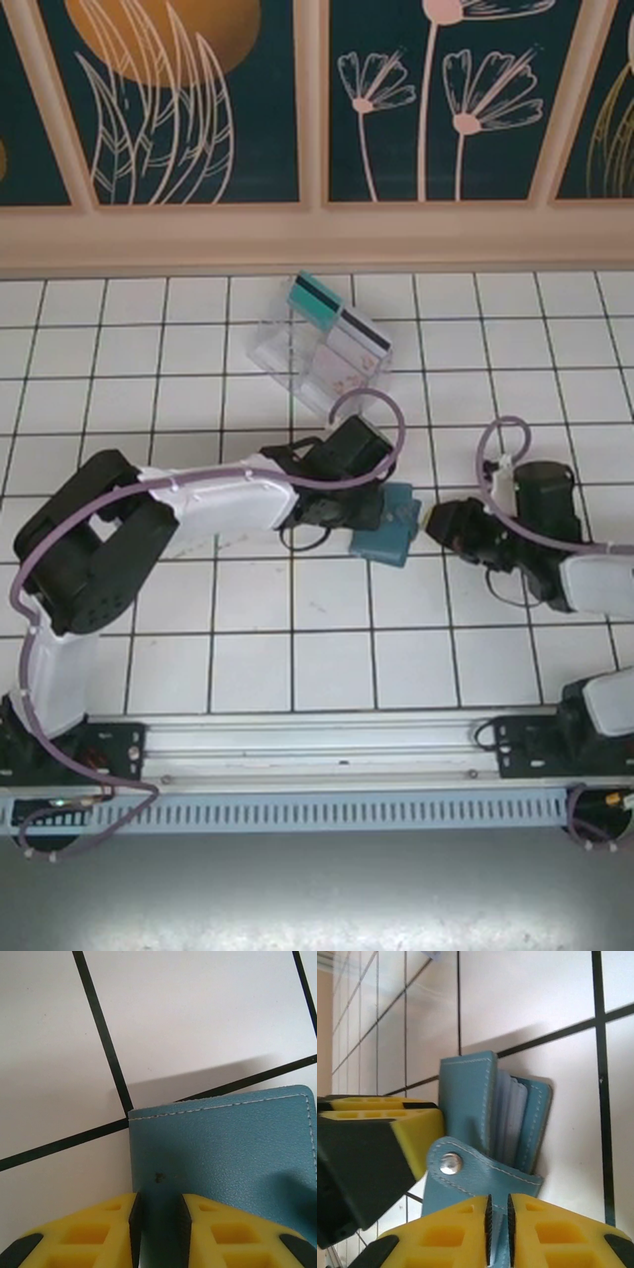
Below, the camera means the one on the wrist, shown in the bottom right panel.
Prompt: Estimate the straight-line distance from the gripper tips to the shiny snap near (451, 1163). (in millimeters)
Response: The shiny snap near (451, 1163) is 32 millimeters away.

